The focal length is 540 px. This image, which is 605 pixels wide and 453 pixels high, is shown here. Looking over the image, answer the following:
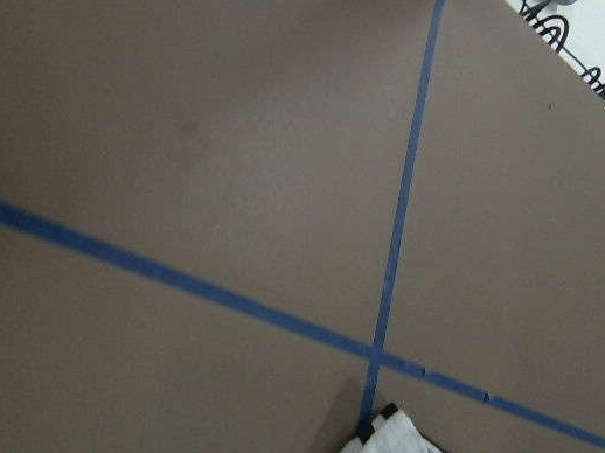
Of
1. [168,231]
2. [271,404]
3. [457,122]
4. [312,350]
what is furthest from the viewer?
[457,122]

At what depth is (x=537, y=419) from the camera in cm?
48.1

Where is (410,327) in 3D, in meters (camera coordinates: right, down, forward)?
(0.079, 0.074, 0.400)

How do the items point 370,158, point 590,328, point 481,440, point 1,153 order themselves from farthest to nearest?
point 590,328 → point 481,440 → point 370,158 → point 1,153

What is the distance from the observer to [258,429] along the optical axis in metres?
0.315

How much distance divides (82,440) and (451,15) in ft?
1.468

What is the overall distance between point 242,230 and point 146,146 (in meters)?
0.074

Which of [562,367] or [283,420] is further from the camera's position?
[562,367]

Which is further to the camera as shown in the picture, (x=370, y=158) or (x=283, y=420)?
(x=370, y=158)

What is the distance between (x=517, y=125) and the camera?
0.535 metres

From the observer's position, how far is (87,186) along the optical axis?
27.2cm

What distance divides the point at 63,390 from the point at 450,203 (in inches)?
12.54

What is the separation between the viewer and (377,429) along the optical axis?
0.359m

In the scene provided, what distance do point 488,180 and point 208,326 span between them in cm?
30.2

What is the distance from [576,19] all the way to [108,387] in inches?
35.69

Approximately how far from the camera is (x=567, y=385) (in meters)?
0.514

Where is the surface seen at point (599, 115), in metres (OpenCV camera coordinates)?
(0.358, -0.135, 0.656)

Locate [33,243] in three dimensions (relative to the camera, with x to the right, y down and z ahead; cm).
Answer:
(-12.6, 0.8, 25.3)

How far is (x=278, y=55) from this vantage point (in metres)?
0.360

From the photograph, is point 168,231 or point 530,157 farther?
point 530,157

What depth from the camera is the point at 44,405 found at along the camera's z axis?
248 mm

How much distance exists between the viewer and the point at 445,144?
0.458 metres

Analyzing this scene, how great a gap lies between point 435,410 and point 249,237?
0.198 metres
